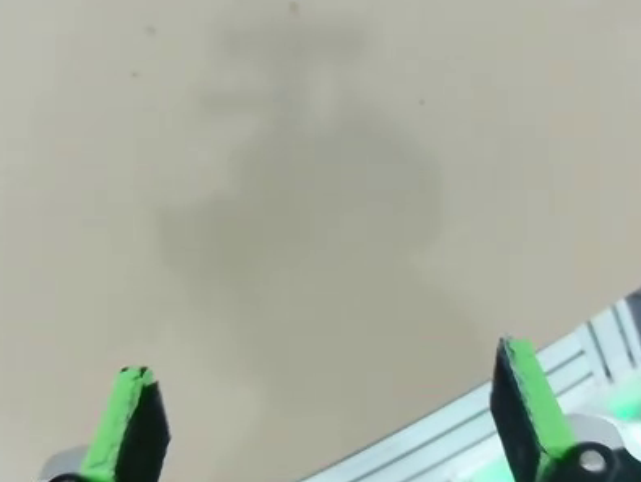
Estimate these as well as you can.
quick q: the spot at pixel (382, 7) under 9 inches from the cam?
No.
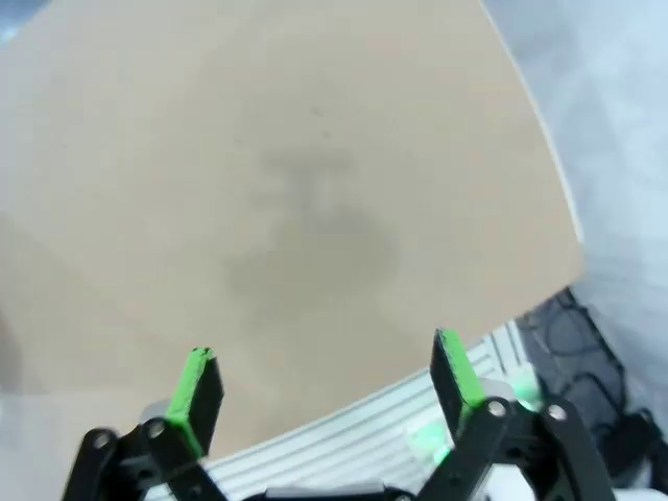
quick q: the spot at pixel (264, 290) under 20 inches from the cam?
Yes.
